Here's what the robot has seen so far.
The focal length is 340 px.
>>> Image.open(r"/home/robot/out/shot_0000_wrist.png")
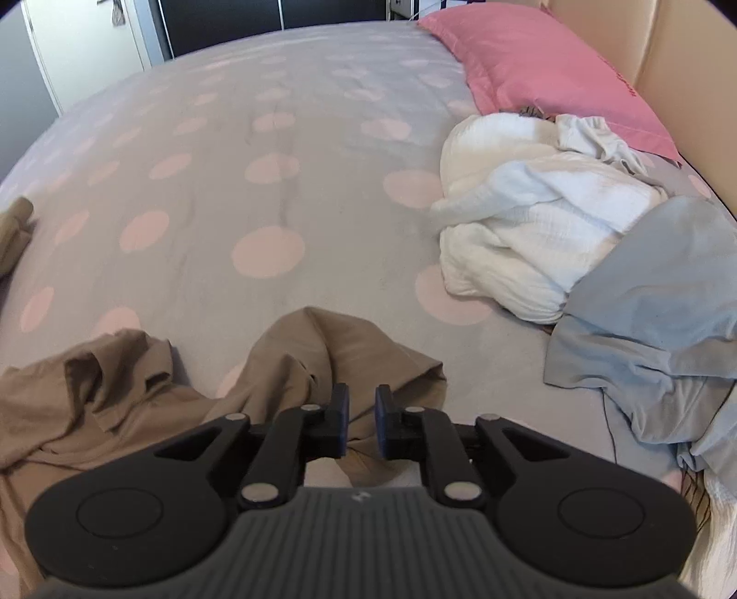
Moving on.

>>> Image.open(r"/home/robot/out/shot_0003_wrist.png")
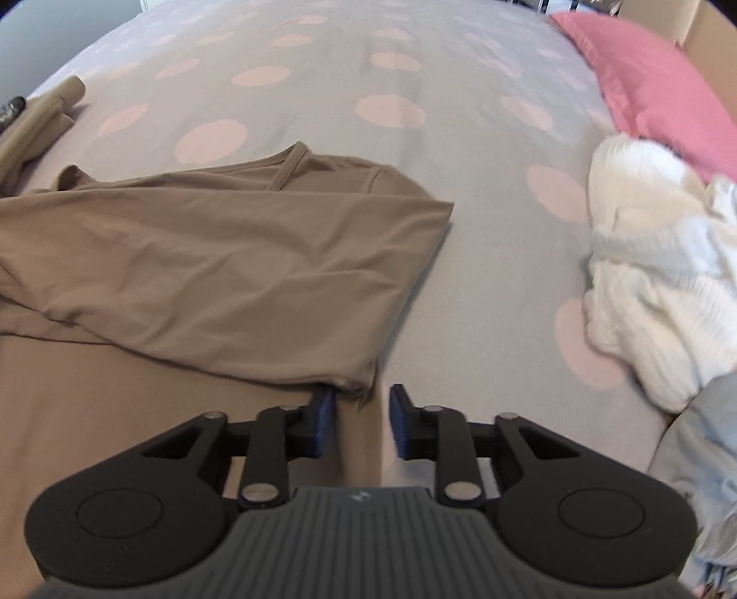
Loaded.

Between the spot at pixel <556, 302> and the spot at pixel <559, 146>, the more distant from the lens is the spot at pixel <559, 146>.
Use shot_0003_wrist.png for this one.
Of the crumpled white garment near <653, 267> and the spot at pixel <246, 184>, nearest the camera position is the crumpled white garment near <653, 267>.
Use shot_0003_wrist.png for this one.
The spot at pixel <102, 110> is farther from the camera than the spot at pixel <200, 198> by 11.4 cm.
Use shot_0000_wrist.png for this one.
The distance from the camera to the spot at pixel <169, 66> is 91.1 cm.
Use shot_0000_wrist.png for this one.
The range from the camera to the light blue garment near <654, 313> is 19.7 cm.
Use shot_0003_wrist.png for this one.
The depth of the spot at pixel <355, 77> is 35.8 cm.
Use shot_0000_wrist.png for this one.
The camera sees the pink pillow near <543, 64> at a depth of 49.4 cm.
